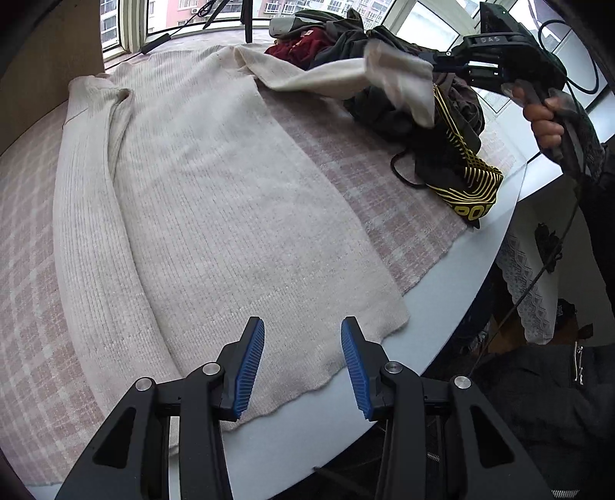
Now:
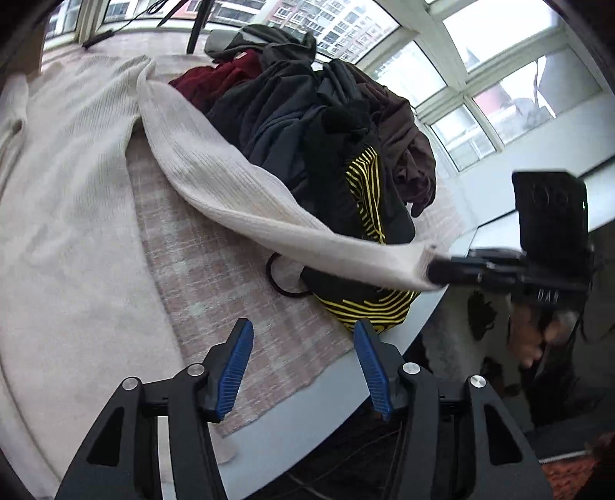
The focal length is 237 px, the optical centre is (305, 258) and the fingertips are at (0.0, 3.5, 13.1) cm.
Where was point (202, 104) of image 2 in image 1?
[299, 67]
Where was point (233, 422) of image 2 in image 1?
[402, 283]
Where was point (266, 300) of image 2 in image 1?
[399, 187]
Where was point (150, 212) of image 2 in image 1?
[293, 133]
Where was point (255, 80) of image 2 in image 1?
[335, 45]
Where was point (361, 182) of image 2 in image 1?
[436, 101]
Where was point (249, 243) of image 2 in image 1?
[374, 151]
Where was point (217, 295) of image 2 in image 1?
[365, 183]
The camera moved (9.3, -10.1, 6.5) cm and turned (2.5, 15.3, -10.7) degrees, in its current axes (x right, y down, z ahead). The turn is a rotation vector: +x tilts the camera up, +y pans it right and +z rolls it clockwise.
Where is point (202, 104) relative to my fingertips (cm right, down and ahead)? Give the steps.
Same point in image 1: (299, 67)
Lens distortion: too large to triangulate
Estimated depth: about 21.9 cm
Right of the camera: about -12.3 cm
Down from the camera: about -18.4 cm
From the fingertips = (right, down, depth) - fingertips = (-12.3, -18.4, 21.9) - (0.0, 3.5, 13.1) = (-12.3, -21.9, 8.8) cm
Is that point where the fingertips would close? no
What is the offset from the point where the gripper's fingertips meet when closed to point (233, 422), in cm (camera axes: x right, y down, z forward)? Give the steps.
Same point in image 1: (402, 283)
Lens distortion: too large to triangulate
Estimated depth: about 17.1 cm
Right of the camera: about -6.5 cm
Down from the camera: about 14.9 cm
From the fingertips = (right, down, depth) - fingertips = (-6.5, 14.9, 17.1) - (0.0, 3.5, 13.1) = (-6.5, 11.4, 4.0) cm
Is that point where the fingertips would close? no
